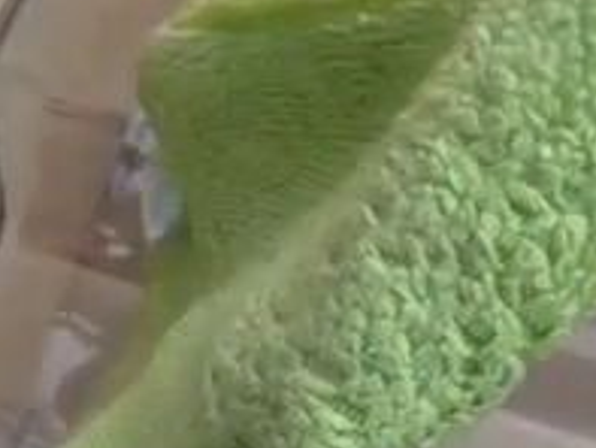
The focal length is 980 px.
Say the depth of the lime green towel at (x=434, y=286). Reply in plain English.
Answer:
I'd say 9.8 centimeters.
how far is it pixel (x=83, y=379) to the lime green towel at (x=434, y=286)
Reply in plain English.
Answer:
Somewhere around 18.0 centimeters.
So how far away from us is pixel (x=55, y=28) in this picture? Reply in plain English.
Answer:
About 25.3 centimeters.
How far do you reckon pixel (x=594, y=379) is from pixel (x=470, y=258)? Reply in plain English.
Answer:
About 18.5 centimeters.
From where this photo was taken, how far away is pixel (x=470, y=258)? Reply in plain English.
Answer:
Its depth is about 9.8 centimeters.
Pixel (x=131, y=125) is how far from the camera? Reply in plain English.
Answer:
The depth is 25.6 centimeters.
